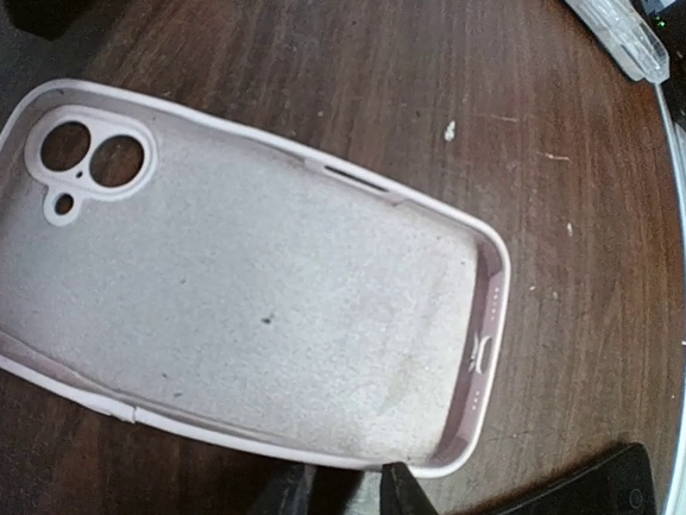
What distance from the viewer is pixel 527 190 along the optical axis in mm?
141

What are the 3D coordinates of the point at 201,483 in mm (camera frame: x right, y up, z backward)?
(-36, -58, -87)

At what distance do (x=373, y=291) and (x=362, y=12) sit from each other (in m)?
0.107

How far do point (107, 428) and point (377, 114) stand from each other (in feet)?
0.401

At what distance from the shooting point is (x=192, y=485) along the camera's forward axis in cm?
8.6

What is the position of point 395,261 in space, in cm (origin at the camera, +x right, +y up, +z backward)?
(1.5, -0.1, -11.5)

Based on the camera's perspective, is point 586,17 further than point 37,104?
Yes

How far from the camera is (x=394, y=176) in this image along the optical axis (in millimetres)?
122

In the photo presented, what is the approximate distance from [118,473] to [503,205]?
0.147 metres

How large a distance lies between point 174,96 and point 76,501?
11.7 centimetres

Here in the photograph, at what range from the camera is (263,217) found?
10.5 centimetres

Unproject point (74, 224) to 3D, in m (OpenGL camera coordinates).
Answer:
(-0.070, 0.009, -0.088)

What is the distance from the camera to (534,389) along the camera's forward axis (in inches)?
4.88

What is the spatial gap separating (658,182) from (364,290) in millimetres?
203

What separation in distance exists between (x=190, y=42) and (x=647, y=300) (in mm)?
223

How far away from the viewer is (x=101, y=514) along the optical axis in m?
0.076

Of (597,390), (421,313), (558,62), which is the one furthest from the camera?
(558,62)

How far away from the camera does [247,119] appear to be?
0.366 ft

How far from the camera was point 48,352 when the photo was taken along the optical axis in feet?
0.263

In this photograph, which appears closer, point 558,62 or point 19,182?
point 19,182

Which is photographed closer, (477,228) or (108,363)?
(108,363)

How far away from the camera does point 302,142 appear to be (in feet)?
0.379

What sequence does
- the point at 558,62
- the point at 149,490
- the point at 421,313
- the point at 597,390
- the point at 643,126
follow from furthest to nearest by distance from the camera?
the point at 643,126
the point at 558,62
the point at 597,390
the point at 421,313
the point at 149,490
